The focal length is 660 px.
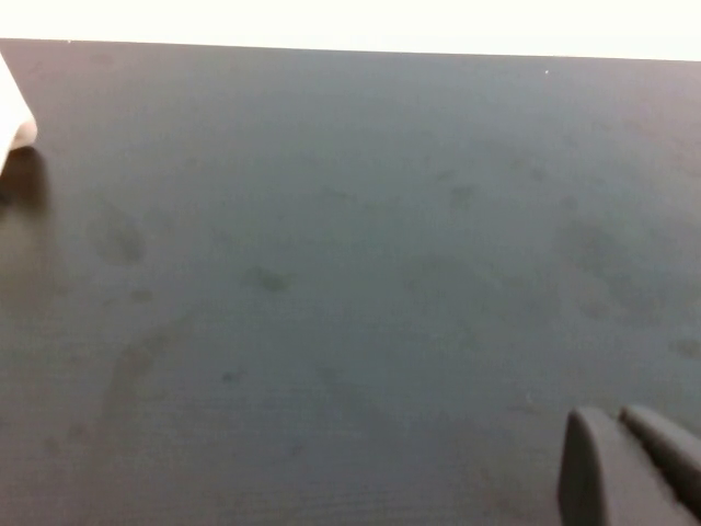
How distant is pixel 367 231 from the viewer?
383 millimetres

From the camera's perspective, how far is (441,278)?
1.177ft

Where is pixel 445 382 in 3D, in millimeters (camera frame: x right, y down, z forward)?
(45, 49, 306)

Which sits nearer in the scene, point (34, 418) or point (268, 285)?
point (34, 418)

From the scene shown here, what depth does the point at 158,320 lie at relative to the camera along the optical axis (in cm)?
32.0

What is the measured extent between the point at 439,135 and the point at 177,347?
0.833ft

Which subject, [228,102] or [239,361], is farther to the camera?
[228,102]

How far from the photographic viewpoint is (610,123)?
0.506 m

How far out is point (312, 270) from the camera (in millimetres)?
356

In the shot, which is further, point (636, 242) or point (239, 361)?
point (636, 242)

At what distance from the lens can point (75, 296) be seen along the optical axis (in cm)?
32.7

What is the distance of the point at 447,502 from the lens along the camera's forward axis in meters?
0.262

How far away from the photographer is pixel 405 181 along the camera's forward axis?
0.425 metres

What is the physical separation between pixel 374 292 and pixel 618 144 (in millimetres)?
250

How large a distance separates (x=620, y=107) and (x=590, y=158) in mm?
91

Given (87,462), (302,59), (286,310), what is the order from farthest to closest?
(302,59)
(286,310)
(87,462)

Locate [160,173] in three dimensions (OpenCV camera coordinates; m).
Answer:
(-0.115, -0.064, 0.409)

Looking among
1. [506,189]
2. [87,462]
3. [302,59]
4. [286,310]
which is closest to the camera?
[87,462]

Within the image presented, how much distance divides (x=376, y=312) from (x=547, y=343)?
0.281 ft

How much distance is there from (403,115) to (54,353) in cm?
29.6

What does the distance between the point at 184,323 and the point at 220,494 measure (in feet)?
0.304

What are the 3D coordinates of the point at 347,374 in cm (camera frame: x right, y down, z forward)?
(0.0, 4.5, 30.5)

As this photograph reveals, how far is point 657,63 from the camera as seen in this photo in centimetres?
59.8
